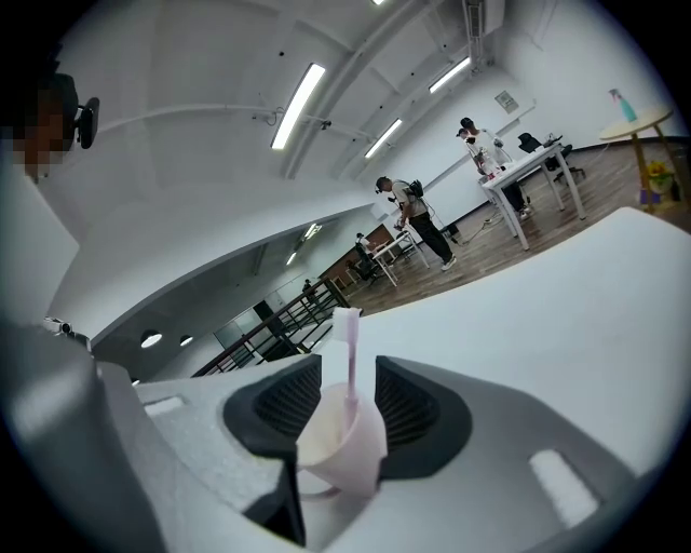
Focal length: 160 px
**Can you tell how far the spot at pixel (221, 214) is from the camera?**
2.2 m

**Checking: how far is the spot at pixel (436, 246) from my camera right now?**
2.3 m

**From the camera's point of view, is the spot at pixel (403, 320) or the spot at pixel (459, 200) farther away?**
the spot at pixel (459, 200)

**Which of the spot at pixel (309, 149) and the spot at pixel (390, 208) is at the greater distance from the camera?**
the spot at pixel (390, 208)

